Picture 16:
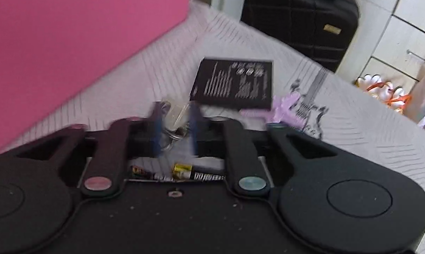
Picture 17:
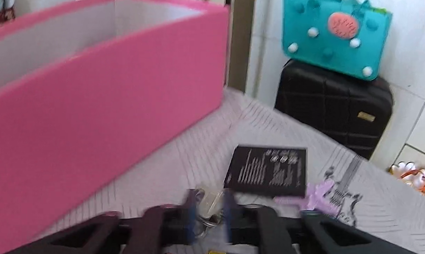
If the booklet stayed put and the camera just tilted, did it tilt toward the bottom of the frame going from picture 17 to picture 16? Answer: Yes
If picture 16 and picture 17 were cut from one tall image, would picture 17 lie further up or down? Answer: Up
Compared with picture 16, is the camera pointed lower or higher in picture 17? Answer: Higher
